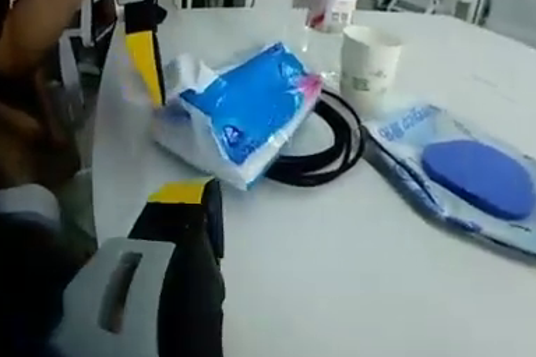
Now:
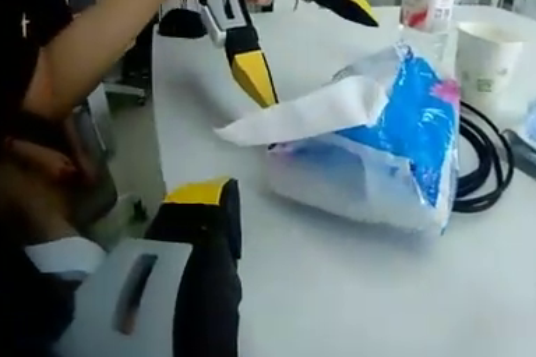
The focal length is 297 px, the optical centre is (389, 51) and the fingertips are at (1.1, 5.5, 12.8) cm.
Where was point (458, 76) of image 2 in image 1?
[340, 72]
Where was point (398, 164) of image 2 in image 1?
[209, 122]
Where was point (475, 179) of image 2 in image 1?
[319, 160]
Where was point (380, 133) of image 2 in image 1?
[207, 100]
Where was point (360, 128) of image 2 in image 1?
[190, 92]
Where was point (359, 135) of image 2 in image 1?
[191, 99]
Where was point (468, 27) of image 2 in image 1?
[351, 30]
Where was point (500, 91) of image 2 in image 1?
[379, 91]
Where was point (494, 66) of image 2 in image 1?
[369, 67]
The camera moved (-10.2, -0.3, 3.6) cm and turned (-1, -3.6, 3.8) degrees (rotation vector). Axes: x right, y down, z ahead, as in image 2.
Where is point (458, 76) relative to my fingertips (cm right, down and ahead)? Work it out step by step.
In image 1: (340, 72)
Lens distortion: small
Corrected for the turn = (340, 72) rotated by (1, 3.6, -3.8) degrees = (360, 69)
Parallax in x = 360 − 458 = -98 px
Pixels from centre = 360 − 389 = -29 px
Depth = (focal length × move right − pixels from centre × move ahead) / parallax = (297 × (-10.2) − (-29) × 3.6) / (-98) = (-3029.4 − (-104.4)) / (-98) = -2925 / (-98) = 29.8 cm
Right of the camera ≈ 7.1 cm
Down from the camera ≈ 2.5 cm
Offset = (right, down, depth) − fingertips = (7.1, 2.5, 29.8) − (1.1, 5.5, 12.8) = (6.0, -3.0, 17.0) cm
If I closed now, would that point be between the fingertips? no
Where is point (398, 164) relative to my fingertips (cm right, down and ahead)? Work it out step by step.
In image 1: (209, 122)
Lens distortion: too large to triangulate
Depth ≈ 12.7 cm
Right of the camera ≈ 0.4 cm
Down from the camera ≈ 5.1 cm
Offset = (right, down, depth) − fingertips = (0.4, 5.1, 12.7) − (1.1, 5.5, 12.8) = (-0.7, -0.4, -0.1) cm
If I closed now, would that point be between the fingertips? yes
